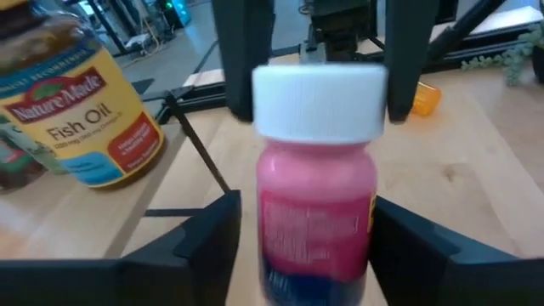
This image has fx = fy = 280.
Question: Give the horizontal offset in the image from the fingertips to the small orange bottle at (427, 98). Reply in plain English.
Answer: Roughly 20.0 centimeters to the right for the small orange bottle at (427, 98).

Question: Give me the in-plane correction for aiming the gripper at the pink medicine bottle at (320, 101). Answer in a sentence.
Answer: Slide 0.1 centimeters to the right and 4.5 centimeters up.

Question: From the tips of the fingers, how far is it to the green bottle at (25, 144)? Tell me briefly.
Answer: About 23.9 centimeters.

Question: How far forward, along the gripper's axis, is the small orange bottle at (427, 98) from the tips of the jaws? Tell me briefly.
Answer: Estimated 28.4 centimeters.

